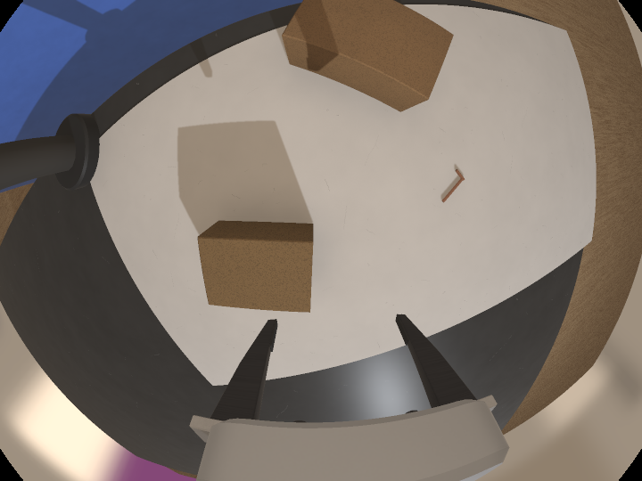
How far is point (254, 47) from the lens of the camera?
0.148 m

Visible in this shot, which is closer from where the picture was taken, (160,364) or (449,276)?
(449,276)

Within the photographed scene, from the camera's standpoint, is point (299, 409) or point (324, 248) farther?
point (299, 409)

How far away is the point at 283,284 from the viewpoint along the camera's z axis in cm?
17.1

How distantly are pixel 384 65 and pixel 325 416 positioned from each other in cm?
44.6

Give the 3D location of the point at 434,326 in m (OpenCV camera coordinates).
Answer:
(0.137, 0.103, 0.251)

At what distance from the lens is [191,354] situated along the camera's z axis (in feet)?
0.852

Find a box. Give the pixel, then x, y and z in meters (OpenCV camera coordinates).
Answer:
(258, 264), at (-0.045, 0.017, 0.165)

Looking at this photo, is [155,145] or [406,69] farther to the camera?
[155,145]

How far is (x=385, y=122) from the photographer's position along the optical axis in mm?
175

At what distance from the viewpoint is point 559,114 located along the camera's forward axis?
160 millimetres

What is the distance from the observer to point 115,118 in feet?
0.519

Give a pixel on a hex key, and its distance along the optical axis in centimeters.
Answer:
(455, 187), 19.2 centimeters

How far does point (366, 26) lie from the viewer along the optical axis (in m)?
0.103

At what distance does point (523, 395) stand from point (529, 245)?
0.542 metres

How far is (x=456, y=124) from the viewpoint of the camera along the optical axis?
17.4cm

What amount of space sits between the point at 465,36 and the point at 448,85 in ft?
0.228

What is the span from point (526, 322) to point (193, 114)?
1.707 ft

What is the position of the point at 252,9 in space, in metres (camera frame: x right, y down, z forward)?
(-0.177, -0.602, 0.392)
